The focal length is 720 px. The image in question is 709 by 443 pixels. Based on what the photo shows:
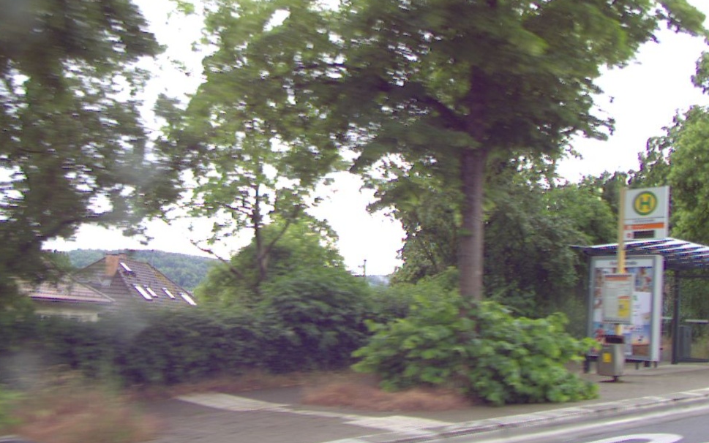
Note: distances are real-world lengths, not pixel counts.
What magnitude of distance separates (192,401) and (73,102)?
16.0 ft

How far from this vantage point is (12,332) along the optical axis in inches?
400

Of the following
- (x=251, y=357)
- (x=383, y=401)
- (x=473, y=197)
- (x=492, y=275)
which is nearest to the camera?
(x=383, y=401)

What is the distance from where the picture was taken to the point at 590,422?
31.1 feet

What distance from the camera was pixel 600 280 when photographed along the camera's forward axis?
14.4 metres

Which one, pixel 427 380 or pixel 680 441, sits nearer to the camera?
pixel 680 441

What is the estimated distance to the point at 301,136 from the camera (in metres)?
13.6

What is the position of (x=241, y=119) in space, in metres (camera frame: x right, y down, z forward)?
(-2.04, -1.74, 12.84)

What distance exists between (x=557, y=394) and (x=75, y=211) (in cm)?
780

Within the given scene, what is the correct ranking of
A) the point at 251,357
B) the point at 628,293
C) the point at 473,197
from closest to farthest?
the point at 473,197
the point at 251,357
the point at 628,293

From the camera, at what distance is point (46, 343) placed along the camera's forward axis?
411 inches

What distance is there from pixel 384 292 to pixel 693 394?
6.33 m

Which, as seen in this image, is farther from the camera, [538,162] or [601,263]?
[538,162]

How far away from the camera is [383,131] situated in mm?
10018

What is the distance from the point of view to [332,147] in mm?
14028

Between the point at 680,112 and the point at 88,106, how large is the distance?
23.9 metres

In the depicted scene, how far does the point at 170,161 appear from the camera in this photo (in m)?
11.4

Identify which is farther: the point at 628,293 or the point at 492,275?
the point at 492,275

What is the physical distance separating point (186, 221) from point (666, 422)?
43.0 ft

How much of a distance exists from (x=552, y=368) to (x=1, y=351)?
813 centimetres

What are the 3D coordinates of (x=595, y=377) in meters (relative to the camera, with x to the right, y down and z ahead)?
(4.04, 2.59, 13.01)

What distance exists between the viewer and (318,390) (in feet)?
35.1

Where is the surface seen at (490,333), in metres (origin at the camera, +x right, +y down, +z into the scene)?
(1.96, 1.61, 11.04)
